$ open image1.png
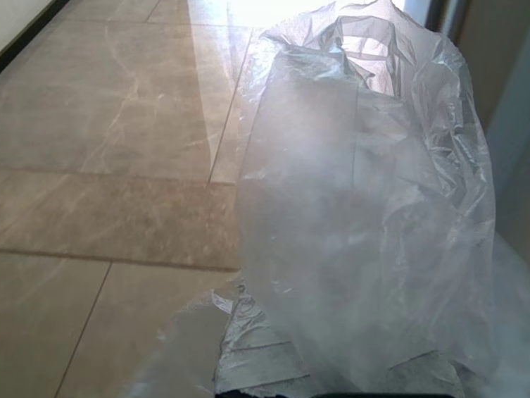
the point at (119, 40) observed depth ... 159 cm
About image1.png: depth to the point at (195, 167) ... 113 cm
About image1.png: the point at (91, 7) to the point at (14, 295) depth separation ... 90 cm
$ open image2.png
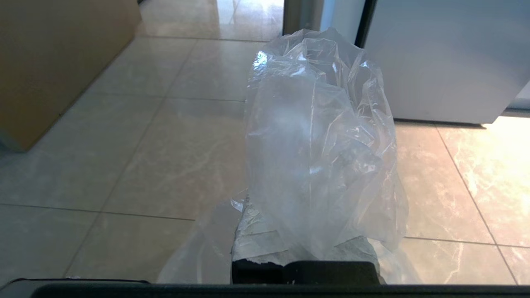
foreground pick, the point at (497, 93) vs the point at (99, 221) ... the point at (99, 221)
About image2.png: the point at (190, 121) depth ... 113 cm
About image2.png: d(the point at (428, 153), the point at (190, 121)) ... 96 cm
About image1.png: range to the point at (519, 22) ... 50 cm
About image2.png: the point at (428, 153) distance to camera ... 102 cm
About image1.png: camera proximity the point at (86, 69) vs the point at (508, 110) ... the point at (508, 110)
